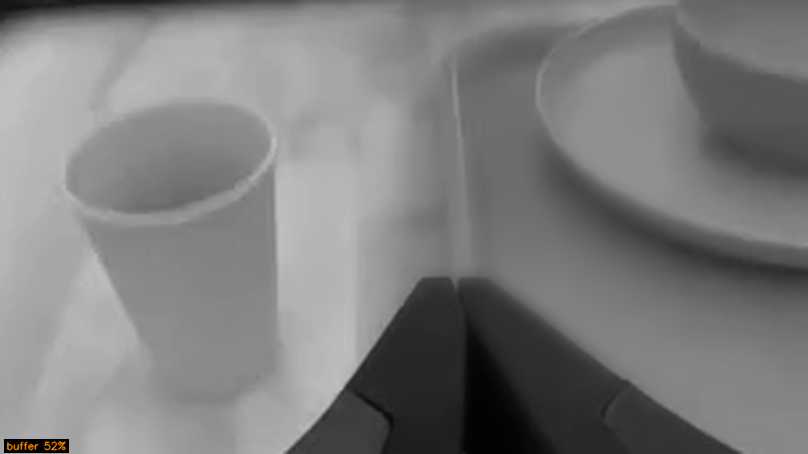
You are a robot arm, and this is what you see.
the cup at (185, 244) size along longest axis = 119 mm
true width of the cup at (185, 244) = 68 mm
